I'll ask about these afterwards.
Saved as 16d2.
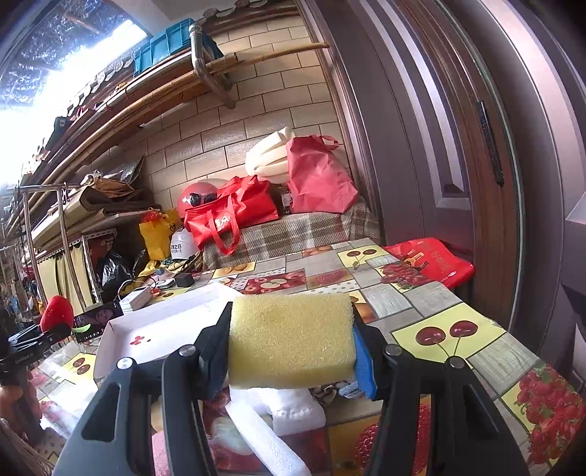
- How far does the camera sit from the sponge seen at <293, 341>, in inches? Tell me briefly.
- Somewhere near 3.6 inches.
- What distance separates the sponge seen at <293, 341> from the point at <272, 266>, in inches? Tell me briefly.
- Roughly 24.3 inches.
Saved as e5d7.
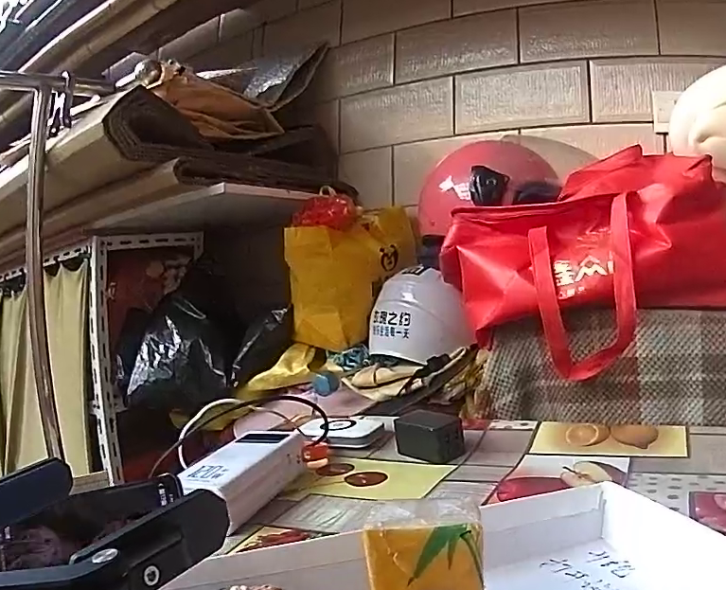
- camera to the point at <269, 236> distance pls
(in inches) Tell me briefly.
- 51.0 inches or so.
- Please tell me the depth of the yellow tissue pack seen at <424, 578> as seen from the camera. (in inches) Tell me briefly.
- Estimated at 9.2 inches.
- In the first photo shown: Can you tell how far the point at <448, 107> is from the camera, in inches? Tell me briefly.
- It's roughly 17.0 inches from the lens.
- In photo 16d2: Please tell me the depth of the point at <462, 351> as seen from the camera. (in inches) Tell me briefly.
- Close to 6.9 inches.
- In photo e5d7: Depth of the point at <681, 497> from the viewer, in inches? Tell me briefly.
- About 14.8 inches from the camera.
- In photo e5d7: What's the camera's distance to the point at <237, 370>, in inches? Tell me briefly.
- Close to 40.9 inches.
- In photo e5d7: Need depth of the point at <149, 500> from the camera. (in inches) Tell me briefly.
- Depth: 13.7 inches.
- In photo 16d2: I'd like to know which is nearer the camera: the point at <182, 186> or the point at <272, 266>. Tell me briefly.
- The point at <272, 266> is closer.
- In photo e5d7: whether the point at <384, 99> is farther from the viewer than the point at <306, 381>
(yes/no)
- yes
